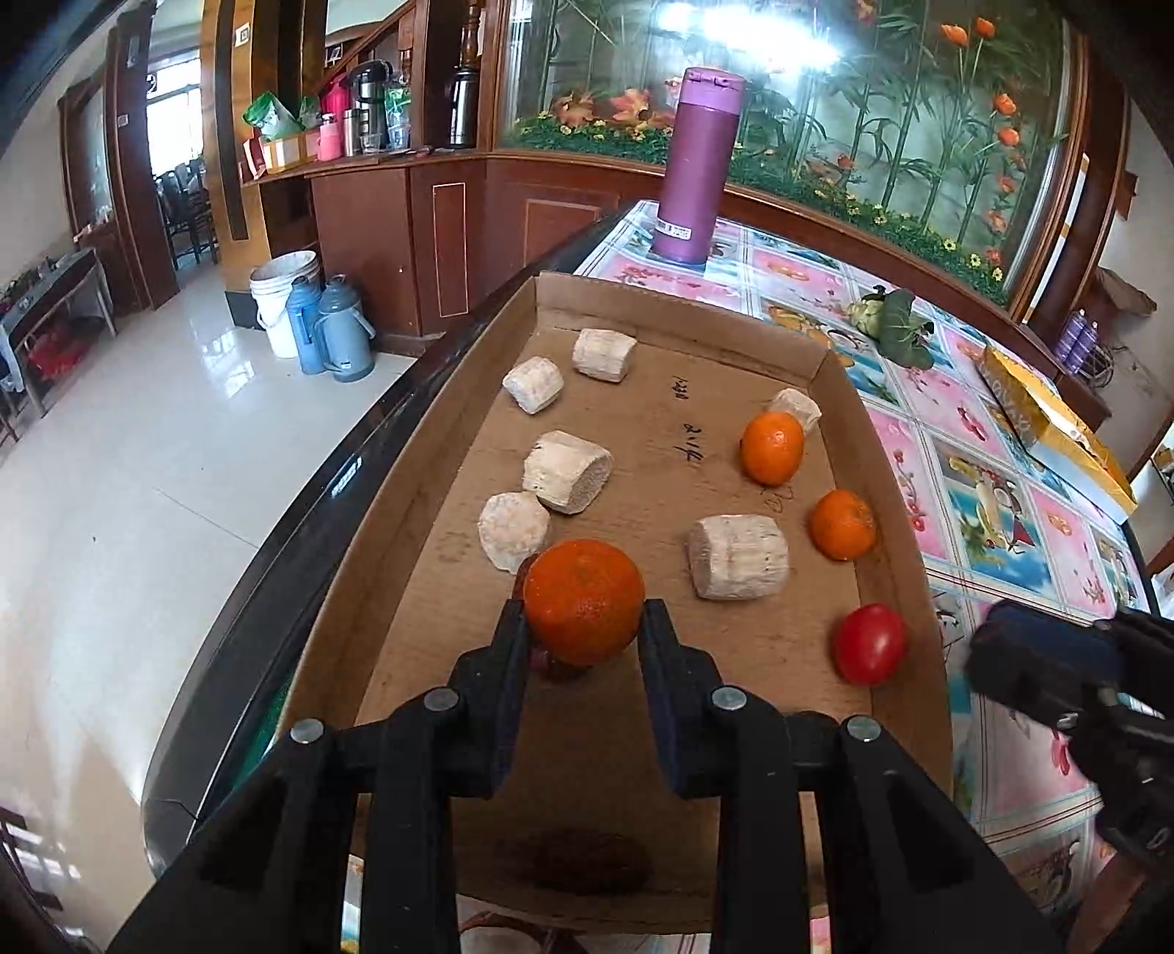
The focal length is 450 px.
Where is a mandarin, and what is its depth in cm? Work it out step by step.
Position in the image: (585, 600)
Opposite edges: (559, 542), (610, 658)
Size in pixels = sqrt((610 - 559)^2 + (658 - 542)^2) = 127 px
Actual size ≈ 3.3 cm
Distance from the camera = focal length * actual size / size in pixels = 450 * 3.3 / 127 = 11.7 cm
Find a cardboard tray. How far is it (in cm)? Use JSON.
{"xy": [682, 310], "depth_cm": 26.5}
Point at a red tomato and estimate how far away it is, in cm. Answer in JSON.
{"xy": [868, 643], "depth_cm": 13.6}
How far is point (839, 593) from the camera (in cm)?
17.5
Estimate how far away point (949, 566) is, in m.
0.196
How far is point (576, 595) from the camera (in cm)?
10.9
